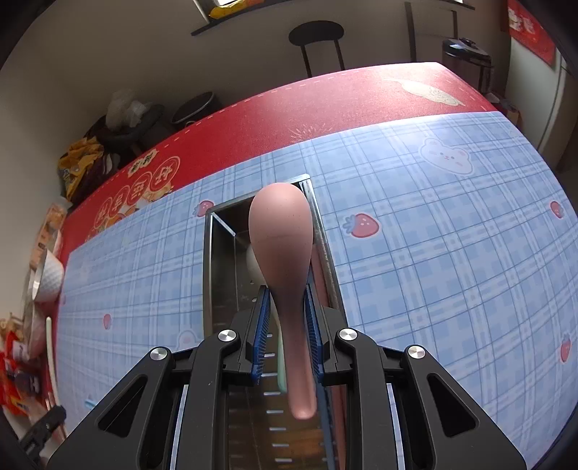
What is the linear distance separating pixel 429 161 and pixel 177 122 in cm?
99.9

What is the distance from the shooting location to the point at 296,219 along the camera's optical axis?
11.5cm

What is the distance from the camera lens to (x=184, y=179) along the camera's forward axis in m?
0.305

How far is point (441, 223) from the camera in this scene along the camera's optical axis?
0.158 metres

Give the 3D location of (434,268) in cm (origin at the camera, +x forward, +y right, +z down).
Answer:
(14.6, 11.7, 2.2)

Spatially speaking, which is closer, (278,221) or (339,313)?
(339,313)

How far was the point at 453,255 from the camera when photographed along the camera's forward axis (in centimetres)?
14.4

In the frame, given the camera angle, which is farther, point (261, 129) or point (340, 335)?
point (261, 129)

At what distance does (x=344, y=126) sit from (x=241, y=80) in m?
0.935

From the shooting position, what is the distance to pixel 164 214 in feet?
0.919

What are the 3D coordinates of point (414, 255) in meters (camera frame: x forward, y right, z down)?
(0.156, 0.103, 0.012)

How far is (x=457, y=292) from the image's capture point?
13.1 centimetres

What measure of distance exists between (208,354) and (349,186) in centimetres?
18.7

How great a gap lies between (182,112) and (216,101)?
0.171m

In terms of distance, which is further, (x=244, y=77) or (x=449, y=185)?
(x=244, y=77)

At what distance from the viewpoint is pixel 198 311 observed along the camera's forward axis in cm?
19.4

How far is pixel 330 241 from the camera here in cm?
18.6

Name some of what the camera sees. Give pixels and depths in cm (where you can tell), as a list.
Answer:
- stool (317,37)
- bin (466,62)
- metal utensil tray (220,275): 17.4 cm
- pink spoon (282,235): 11.3 cm
